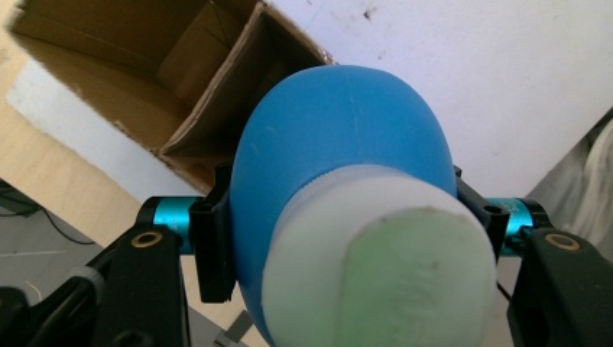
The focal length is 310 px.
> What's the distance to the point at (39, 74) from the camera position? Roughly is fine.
About 33cm.
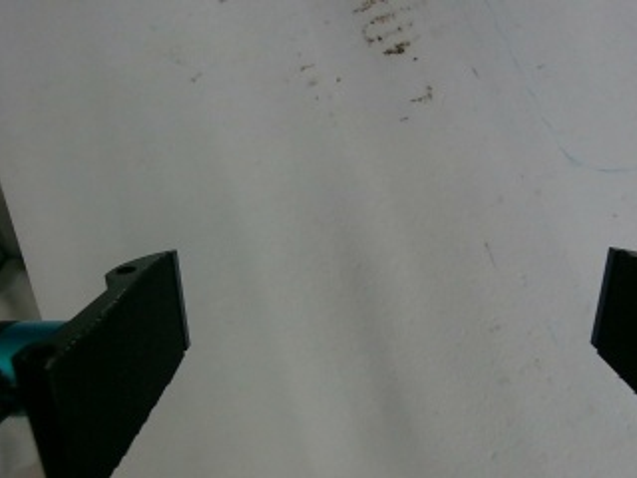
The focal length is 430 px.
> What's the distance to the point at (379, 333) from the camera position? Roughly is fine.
About 23cm.
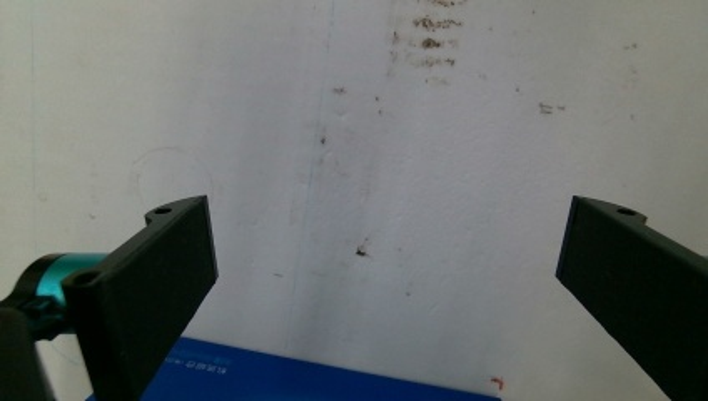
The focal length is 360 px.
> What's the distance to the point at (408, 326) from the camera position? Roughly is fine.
About 25cm.
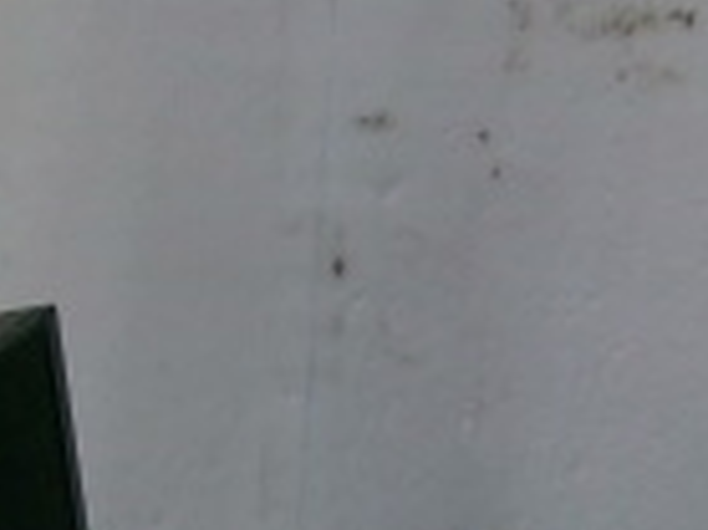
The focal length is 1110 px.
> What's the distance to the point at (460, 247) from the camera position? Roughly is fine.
About 24cm.
